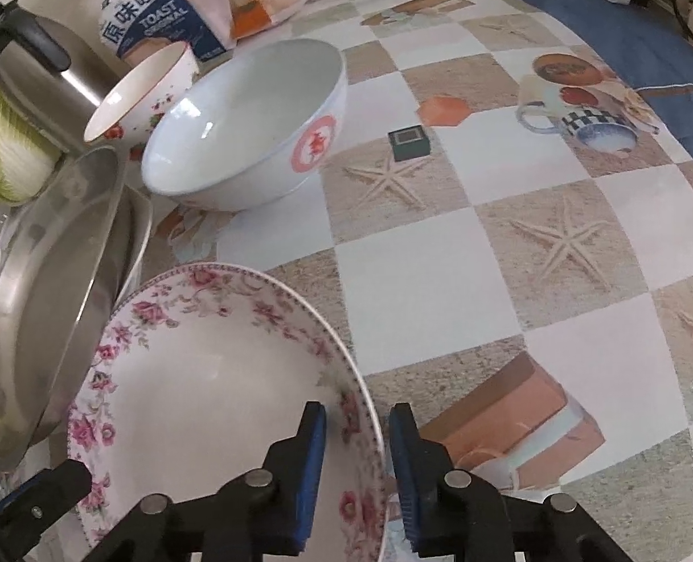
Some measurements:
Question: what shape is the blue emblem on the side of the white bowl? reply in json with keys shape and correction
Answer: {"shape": "round", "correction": "the emblem is red, not blue"}

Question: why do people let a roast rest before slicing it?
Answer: resting helps the meat keep its juices instead of losing them when it's cut.

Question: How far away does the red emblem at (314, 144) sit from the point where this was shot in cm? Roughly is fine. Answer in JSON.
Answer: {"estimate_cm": 13}

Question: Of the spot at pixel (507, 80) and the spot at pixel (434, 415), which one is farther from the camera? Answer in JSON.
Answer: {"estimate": "spot at pixel (507, 80)"}

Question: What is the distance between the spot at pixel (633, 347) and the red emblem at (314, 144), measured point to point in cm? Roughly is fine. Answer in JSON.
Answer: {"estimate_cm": 15}

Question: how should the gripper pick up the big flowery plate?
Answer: gently, by its rim

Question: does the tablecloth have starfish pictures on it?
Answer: yes, it does

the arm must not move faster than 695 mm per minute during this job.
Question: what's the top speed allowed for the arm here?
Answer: the arm can go at most 695 mm per minute.

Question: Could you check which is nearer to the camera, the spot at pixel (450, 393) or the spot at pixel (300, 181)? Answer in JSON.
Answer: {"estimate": "spot at pixel (450, 393)"}

